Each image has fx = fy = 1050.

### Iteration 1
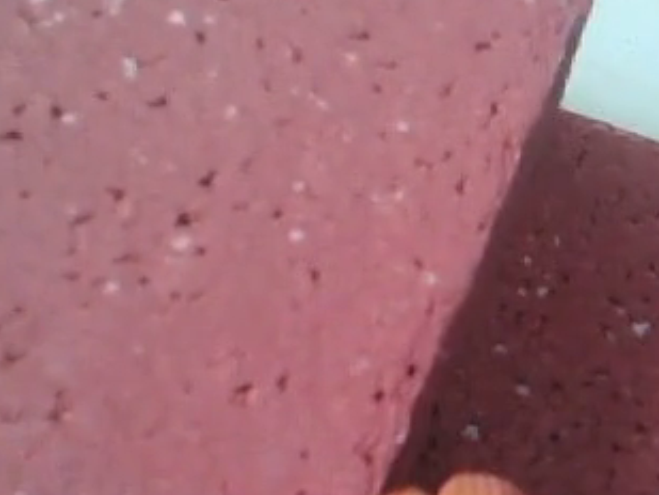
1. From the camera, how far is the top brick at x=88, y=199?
12.9 cm

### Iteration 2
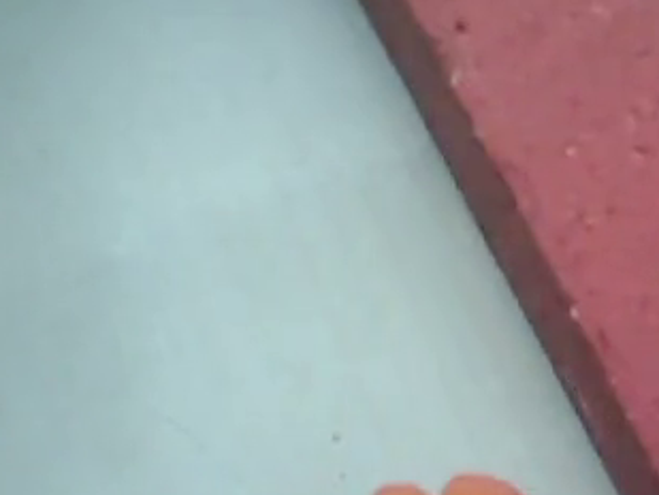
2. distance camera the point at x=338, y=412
17.3 cm
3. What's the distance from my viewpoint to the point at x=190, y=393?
17.5 cm
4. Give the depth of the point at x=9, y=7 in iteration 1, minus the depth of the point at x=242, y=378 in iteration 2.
-3.8 cm
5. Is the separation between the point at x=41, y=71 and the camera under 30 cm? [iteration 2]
yes

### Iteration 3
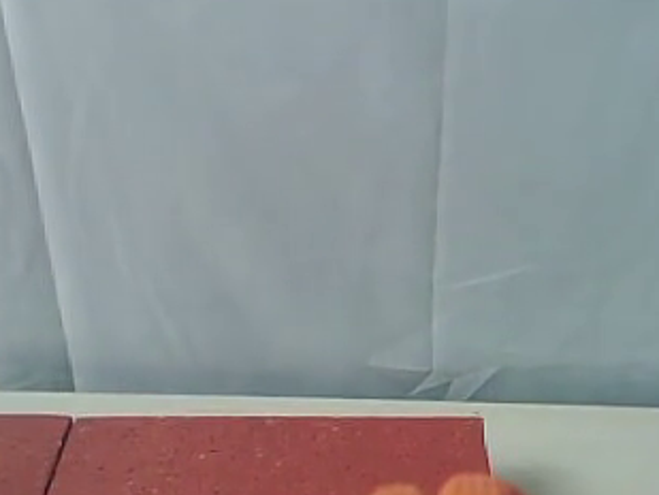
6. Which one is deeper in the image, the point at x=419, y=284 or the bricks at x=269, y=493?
the point at x=419, y=284
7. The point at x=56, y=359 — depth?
75.0 cm
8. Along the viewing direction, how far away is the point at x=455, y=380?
73.7 cm
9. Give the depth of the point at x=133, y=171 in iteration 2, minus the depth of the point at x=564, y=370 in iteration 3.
-54.6 cm

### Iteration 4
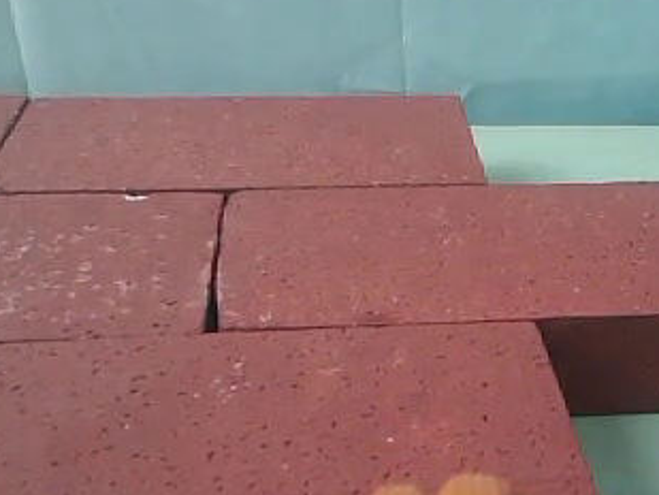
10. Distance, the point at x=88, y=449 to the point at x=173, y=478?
3.2 cm
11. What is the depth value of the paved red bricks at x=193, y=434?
34.6 cm
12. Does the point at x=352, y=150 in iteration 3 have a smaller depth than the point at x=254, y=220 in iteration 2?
no
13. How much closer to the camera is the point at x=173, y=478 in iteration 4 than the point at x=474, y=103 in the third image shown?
29.7 cm
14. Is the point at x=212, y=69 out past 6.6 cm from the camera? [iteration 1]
yes
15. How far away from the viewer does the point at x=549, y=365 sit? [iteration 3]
72.3 cm
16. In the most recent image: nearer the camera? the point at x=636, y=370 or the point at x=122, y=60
the point at x=636, y=370
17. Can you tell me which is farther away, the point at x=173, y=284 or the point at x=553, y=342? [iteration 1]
the point at x=553, y=342
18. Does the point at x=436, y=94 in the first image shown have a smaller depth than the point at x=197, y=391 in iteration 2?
yes
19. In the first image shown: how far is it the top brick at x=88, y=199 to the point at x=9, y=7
2.7 cm
